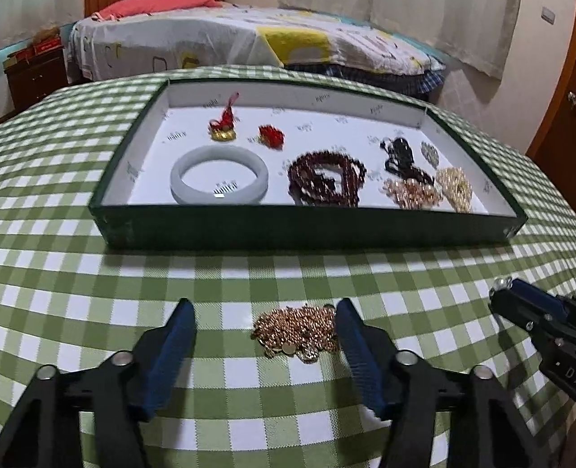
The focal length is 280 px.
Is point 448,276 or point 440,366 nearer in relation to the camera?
point 440,366

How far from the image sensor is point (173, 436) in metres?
0.084

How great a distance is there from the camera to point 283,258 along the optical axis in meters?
0.156

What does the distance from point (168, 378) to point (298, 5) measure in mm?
2304

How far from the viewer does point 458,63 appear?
1.194 m

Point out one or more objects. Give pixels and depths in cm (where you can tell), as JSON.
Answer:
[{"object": "desk", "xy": [18, 286]}, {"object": "green tray", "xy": [310, 227], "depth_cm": 14.6}, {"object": "red tassel charm", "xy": [224, 124], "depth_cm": 23.2}, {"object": "dark red bead bracelet", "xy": [326, 179]}, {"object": "pale bangle", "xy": [219, 175]}]

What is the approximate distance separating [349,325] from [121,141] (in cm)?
17.5

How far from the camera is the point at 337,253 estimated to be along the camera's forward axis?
0.540ft

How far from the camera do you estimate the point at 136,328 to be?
113 millimetres

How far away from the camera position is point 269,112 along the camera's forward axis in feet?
0.929

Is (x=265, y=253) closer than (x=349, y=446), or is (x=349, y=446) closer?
(x=349, y=446)

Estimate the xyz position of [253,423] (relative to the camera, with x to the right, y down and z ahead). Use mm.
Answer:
(-13, 79, 95)

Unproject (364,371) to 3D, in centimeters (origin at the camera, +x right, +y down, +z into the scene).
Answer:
(2.6, 4.4, 8.0)

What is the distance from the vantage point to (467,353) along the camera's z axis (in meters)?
0.129

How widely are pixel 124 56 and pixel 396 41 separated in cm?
133.5

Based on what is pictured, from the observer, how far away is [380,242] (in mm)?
169

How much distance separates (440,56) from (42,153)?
184.5 cm

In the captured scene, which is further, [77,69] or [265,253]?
[77,69]
